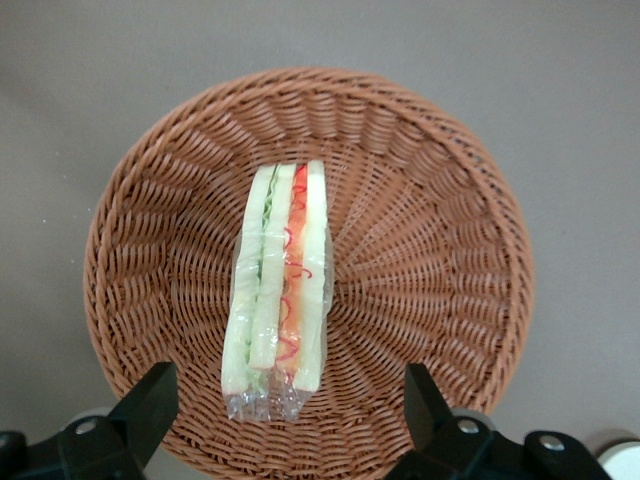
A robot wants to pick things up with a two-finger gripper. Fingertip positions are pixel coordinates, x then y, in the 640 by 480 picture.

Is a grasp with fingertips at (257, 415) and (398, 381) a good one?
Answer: No

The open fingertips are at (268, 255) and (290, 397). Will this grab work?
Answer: No

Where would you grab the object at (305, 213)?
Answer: [[206, 319], [352, 309]]

